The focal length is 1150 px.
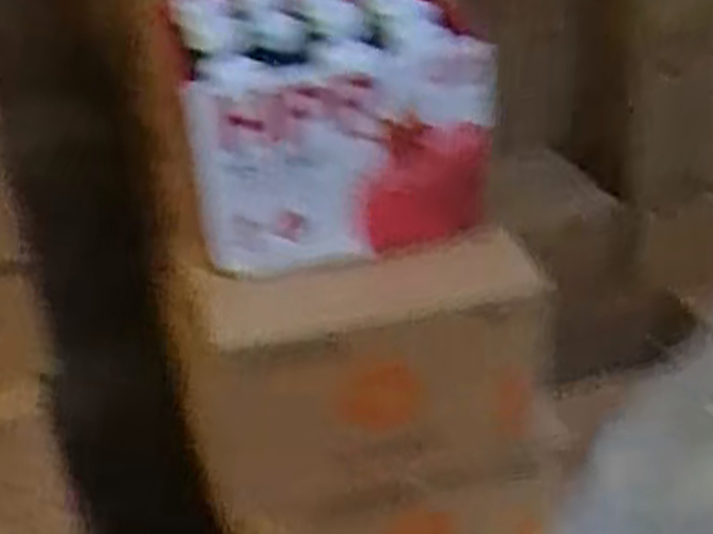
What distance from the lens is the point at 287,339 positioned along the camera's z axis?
0.917 m

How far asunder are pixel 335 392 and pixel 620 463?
12.16 inches

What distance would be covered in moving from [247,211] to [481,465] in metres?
0.301

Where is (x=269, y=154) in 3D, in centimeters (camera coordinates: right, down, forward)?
(-6.8, -8.8, 89.4)

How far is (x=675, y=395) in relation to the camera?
3.353 ft

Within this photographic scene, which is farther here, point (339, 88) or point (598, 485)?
point (598, 485)

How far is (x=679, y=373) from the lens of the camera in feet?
3.352

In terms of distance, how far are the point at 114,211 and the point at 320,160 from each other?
2.603ft

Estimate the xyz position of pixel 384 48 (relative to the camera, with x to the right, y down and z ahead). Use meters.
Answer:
(0.022, -0.169, 0.893)

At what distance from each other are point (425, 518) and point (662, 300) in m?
0.349

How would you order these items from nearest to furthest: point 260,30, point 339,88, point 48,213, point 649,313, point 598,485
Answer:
point 339,88, point 260,30, point 598,485, point 649,313, point 48,213

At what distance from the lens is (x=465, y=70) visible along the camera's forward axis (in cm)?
85.4

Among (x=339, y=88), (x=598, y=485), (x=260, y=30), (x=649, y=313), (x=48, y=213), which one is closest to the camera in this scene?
(x=339, y=88)

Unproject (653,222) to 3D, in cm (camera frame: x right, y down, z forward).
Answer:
(39.1, -5.9, 153.8)

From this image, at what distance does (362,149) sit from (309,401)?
207 mm

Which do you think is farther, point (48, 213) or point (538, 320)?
point (48, 213)

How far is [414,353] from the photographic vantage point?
0.903 meters

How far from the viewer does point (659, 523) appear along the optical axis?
1072 mm

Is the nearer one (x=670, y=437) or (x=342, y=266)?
(x=342, y=266)

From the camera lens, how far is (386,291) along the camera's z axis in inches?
36.87

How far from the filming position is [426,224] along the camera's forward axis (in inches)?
36.70

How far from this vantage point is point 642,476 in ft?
3.483

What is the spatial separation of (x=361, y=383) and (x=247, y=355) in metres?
0.094
